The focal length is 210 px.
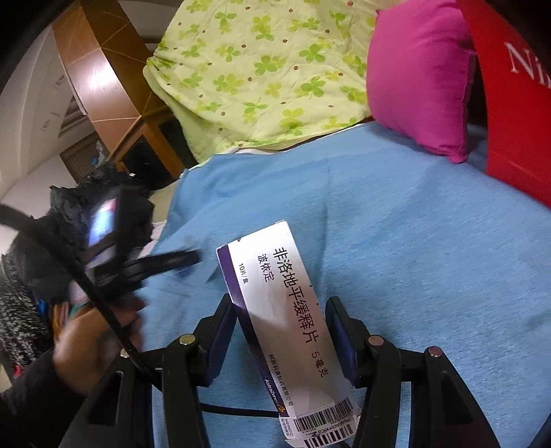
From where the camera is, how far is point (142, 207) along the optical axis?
2.189ft

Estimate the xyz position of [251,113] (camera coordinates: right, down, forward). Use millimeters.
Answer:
(-102, -497, 699)

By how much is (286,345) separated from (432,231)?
17.7cm

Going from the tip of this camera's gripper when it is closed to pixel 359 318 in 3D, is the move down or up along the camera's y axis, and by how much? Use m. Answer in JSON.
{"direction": "down", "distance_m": 0.023}

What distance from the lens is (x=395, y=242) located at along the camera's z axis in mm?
183

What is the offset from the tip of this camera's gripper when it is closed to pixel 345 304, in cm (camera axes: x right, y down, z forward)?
(5.5, 1.4, 3.7)

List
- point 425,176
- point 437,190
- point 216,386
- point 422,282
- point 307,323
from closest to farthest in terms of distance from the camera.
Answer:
point 307,323 → point 422,282 → point 216,386 → point 437,190 → point 425,176

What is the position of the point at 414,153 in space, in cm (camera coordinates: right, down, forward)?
(22.7, -15.1, 27.9)

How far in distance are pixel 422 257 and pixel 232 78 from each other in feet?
3.110

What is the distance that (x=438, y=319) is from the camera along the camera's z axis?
0.381 feet

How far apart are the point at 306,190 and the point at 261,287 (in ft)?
0.870

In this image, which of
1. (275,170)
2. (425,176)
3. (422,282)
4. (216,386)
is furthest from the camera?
(275,170)

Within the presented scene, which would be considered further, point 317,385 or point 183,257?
point 183,257

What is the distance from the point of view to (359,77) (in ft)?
1.827

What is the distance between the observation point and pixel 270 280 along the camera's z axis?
0.108 meters

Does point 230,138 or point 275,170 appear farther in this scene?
point 230,138

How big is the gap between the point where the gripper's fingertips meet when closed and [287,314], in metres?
0.028

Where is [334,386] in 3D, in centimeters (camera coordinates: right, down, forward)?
(2.7, 7.0, 8.4)

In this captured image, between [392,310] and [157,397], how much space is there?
0.272m

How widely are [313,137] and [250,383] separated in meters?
0.679

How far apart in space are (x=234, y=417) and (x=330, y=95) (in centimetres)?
86.3

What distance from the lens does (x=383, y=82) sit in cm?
28.5

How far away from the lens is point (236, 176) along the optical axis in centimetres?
56.7

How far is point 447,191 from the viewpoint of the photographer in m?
0.191

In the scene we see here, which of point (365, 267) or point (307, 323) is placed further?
point (365, 267)

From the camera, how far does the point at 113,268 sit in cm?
13.5

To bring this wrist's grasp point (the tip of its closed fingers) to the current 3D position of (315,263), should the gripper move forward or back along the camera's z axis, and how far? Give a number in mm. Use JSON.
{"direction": "forward", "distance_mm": 84}
